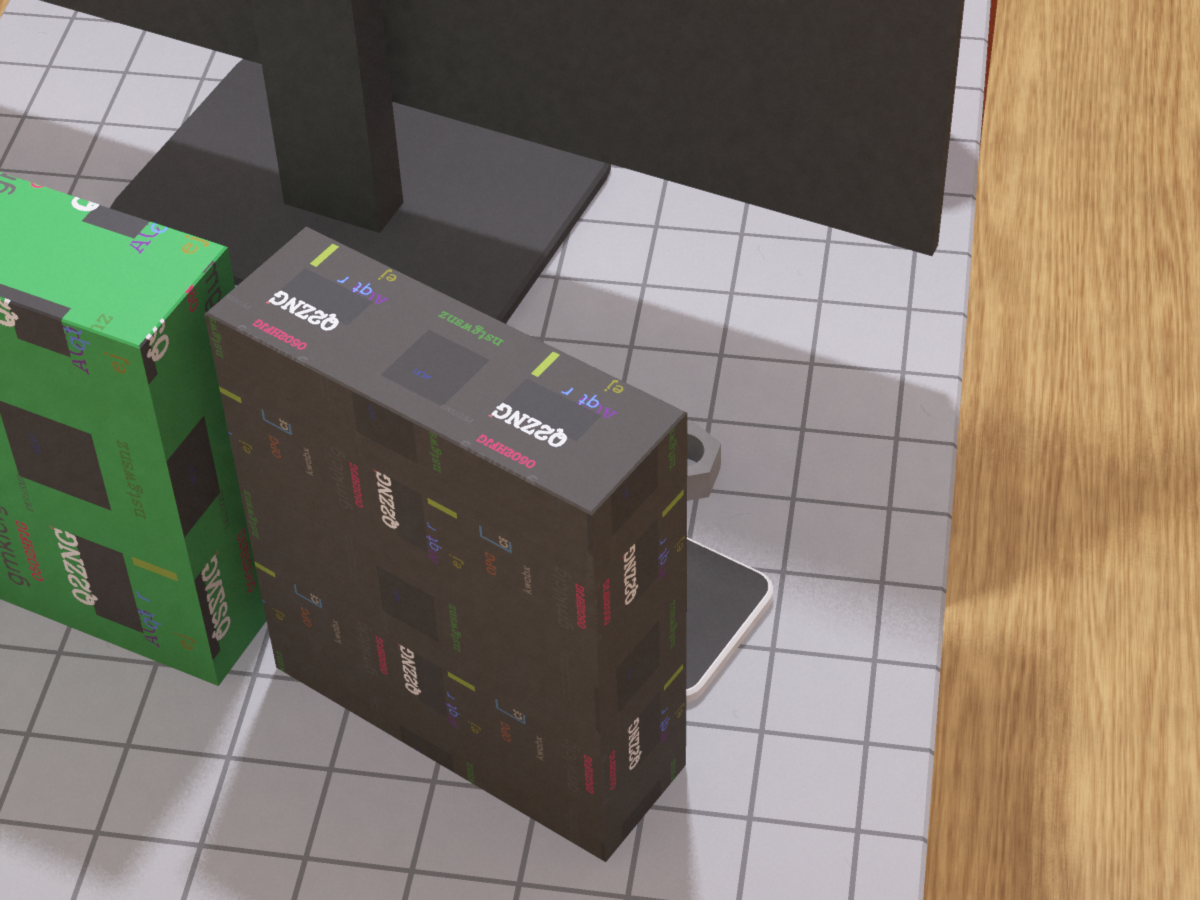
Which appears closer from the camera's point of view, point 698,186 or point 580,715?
point 580,715

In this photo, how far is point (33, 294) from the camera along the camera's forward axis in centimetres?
88.4

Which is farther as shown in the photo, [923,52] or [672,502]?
[923,52]

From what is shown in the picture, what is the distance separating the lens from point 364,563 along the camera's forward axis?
0.912 metres

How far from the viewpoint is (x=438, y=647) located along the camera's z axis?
919mm

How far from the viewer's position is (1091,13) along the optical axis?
263.5 cm

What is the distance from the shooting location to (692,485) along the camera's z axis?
1071 mm

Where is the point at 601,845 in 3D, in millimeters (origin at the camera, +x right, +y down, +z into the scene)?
(1, 156, 941)

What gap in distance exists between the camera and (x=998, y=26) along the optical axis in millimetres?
2623

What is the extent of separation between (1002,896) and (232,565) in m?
1.047

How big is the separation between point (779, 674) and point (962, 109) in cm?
38.8

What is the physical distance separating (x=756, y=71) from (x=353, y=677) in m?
0.316

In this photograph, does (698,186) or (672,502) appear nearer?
(672,502)

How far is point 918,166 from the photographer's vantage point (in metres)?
1.043

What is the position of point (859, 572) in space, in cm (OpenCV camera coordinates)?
(11.4, 5.4, 104.7)

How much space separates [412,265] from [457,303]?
12.37 inches

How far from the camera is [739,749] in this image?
3.231 feet
